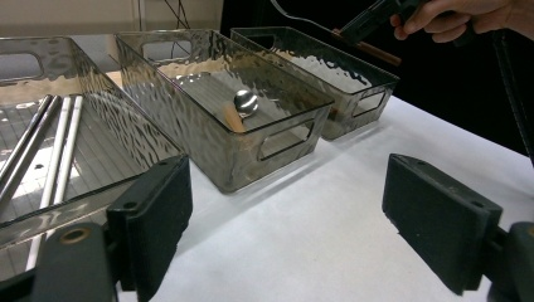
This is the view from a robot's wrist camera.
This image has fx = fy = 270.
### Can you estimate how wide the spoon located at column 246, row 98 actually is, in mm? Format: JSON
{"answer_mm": 30}

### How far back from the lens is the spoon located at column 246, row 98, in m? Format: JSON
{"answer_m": 0.378}

